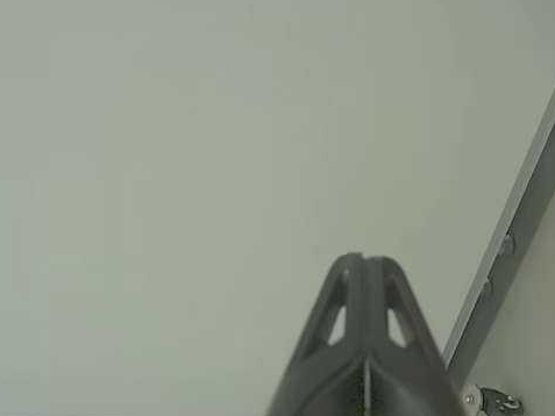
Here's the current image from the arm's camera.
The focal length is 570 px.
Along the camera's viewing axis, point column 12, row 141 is 69.8 centimeters out.
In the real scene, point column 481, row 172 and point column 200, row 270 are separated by 41.0 centimeters, point to point.
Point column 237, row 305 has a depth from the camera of 84.8 centimeters.
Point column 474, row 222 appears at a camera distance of 79.1 centimeters.
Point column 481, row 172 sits 75.0 centimeters from the camera.
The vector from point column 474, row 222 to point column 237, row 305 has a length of 36.4 centimeters.
